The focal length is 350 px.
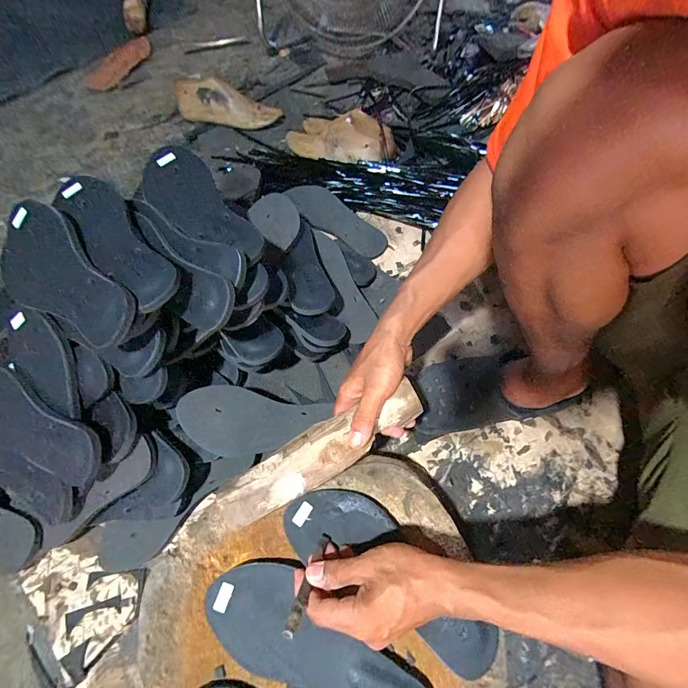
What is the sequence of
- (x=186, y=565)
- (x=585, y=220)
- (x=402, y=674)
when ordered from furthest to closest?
1. (x=186, y=565)
2. (x=402, y=674)
3. (x=585, y=220)

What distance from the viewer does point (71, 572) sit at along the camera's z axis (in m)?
0.45

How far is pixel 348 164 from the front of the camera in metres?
0.75

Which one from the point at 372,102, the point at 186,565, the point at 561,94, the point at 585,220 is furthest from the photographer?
the point at 372,102

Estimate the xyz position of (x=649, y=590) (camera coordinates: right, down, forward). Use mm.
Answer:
(216, 173, 240)

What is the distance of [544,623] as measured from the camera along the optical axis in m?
0.26

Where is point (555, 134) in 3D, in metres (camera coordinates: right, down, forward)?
(0.115, -0.114, 0.189)

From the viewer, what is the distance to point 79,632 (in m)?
0.43

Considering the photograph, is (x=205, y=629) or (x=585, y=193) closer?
(x=585, y=193)

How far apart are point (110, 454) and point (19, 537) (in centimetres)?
17.2

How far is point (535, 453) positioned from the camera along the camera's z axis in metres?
0.50

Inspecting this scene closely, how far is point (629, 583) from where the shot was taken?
248 millimetres

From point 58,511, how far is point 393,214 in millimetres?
702

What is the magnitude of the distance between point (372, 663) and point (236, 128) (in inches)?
37.80

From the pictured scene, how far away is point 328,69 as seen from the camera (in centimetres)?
97.8

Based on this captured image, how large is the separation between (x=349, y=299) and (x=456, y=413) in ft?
0.80

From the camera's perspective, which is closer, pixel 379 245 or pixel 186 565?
pixel 186 565

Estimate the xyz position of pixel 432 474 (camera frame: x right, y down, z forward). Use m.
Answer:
(0.129, 0.188, 0.500)

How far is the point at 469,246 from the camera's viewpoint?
0.37m

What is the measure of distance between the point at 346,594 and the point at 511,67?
1191mm

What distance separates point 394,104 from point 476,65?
27.4cm

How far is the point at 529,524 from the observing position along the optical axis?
18.13 inches

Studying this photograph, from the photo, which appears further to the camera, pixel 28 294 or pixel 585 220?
pixel 28 294
